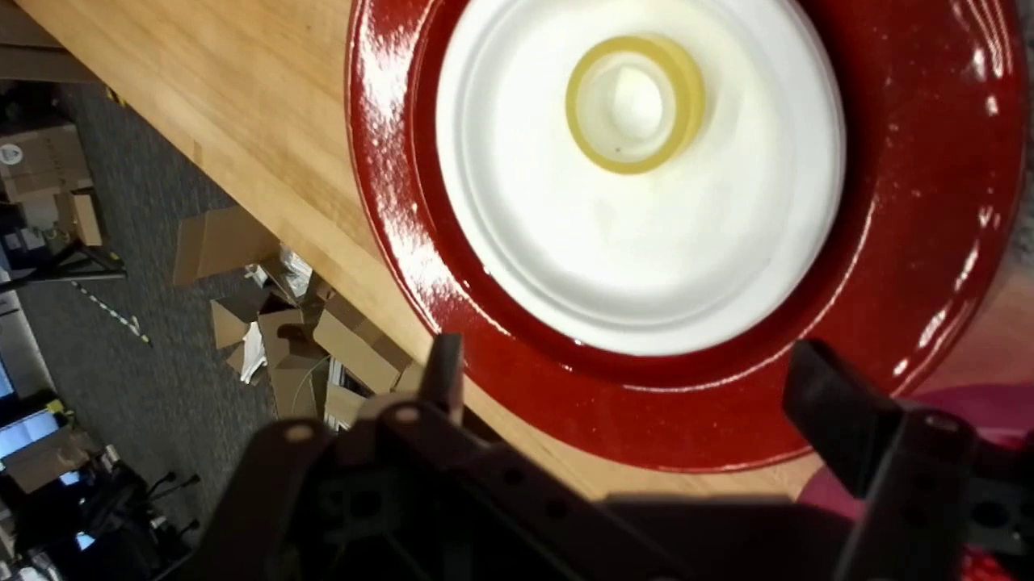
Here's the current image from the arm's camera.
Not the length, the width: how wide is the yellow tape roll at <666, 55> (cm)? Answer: 5
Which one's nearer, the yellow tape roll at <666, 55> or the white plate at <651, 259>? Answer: yellow tape roll
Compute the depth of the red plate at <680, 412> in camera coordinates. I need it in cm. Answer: 26
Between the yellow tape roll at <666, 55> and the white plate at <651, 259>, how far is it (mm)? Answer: 79
